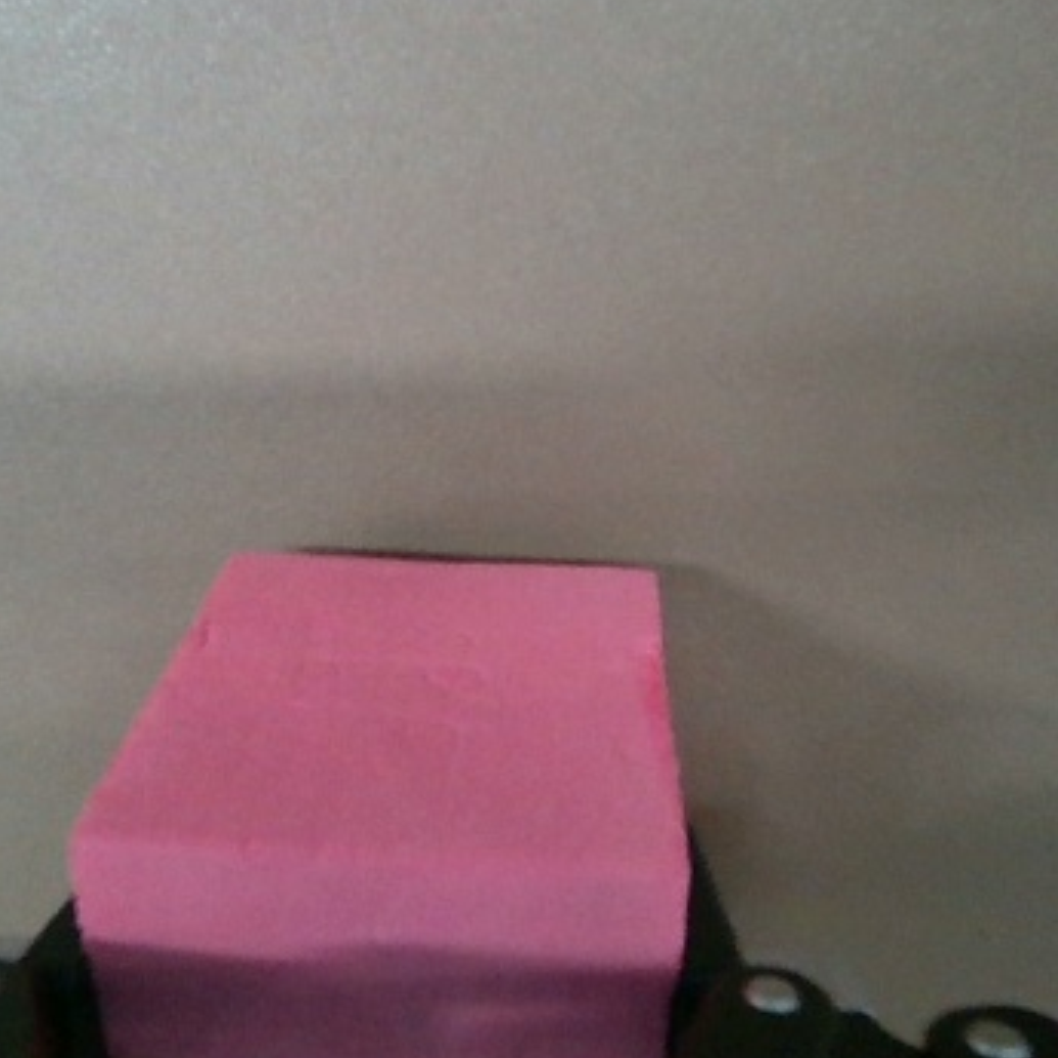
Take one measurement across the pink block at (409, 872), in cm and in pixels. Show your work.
True size ~ 5.8 cm
Endpoints: (72, 872), (685, 872)
Apparent size = 685 - 72 = 613 px
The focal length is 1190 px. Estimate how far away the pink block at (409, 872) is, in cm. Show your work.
Distance = focal length * true size / apparent size = 1190 * 5.8 / 613 = 11.3 cm
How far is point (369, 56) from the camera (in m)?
0.156
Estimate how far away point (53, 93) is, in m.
0.162
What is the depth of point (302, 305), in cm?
16.5
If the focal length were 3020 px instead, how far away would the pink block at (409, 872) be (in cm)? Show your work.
Distance = focal length * true size / apparent size = 3020 * 5.8 / 613 = 28.6 cm
